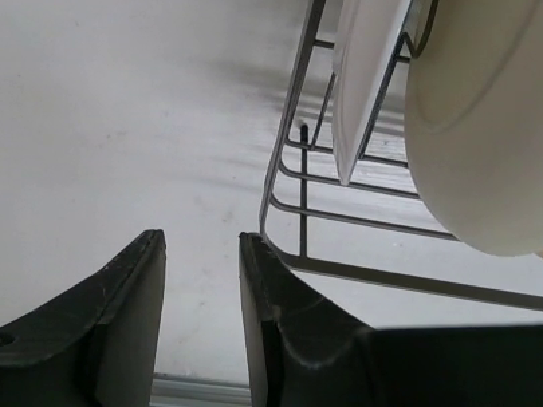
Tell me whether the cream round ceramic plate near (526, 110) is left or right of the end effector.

Right

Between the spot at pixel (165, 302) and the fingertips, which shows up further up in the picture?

The fingertips

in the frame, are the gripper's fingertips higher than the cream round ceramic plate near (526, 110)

No

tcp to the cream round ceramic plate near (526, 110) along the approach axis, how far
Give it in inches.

0.9 in

